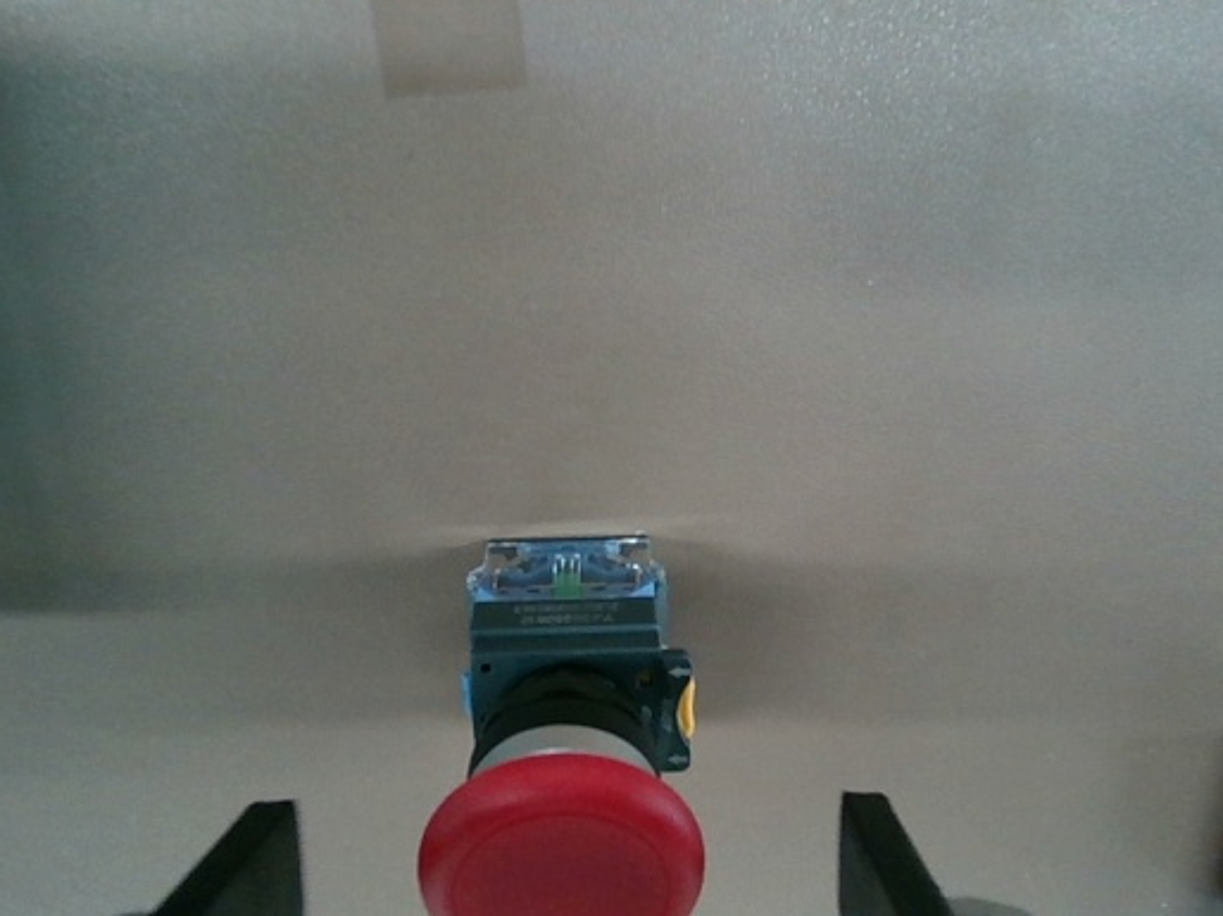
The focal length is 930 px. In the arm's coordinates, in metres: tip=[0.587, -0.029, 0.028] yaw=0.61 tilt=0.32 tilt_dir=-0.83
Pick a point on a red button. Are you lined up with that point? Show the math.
Red button: pixel (560, 860)
Spot straight below the gripper: (575, 820)
Error right in the image ≈ -0.001 m
Error up in the image ≈ 0.020 m, ignoring height (the point only appears below the landing spot because of the viewpoint)
Image right, in the arm's axes = (cos(yaw), sin(yaw)) = (cos(0.61), sin(0.61)) = (0.820, 0.573)
Image up, in the arm's axes = (-sin(yaw), cos(yaw)) = (-0.573, 0.820)
Move = error right × image right + error up × image up = -0.001 × (0.820, 0.573) + 0.020 × (-0.573, 0.820) = (-0.012, 0.016) m
Target = tip + move = (0.587, -0.029) + (-0.012, 0.016) = (0.575, -0.013) m
Distance to move = √((-0.012)² + 0.016²) = 0.02000 m
Lined up (within 0.02 m)? 0.02000 ≥ 0.02, so no
